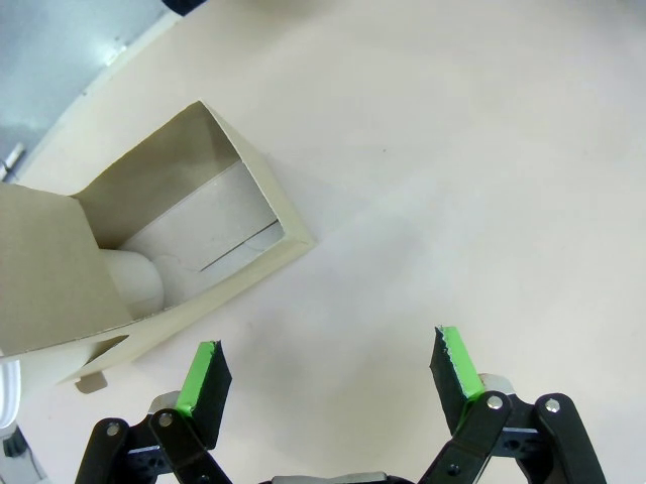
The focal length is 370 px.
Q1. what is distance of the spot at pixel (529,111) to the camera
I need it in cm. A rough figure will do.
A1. About 23 cm.

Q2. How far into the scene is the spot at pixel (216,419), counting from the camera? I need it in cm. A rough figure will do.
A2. About 11 cm.

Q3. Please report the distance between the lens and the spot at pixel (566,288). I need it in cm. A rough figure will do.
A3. About 22 cm.

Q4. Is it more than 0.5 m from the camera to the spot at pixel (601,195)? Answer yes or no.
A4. No.

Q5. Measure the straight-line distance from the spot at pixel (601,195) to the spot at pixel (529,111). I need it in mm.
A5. About 86 mm.

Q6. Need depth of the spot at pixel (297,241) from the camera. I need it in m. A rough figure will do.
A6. About 0.20 m.

